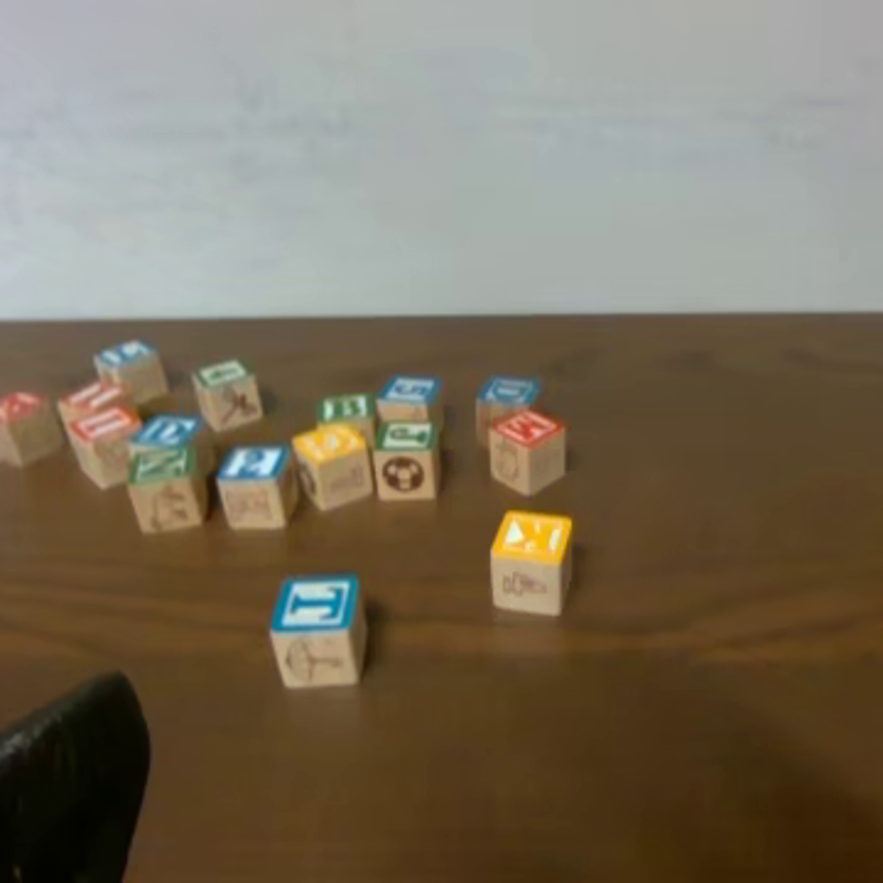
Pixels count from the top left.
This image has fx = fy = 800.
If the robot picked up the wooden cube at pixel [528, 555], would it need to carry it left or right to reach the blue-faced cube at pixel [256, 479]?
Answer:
left
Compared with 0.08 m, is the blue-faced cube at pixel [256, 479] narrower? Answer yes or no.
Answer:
yes
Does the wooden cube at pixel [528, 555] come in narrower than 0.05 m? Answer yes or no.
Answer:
yes
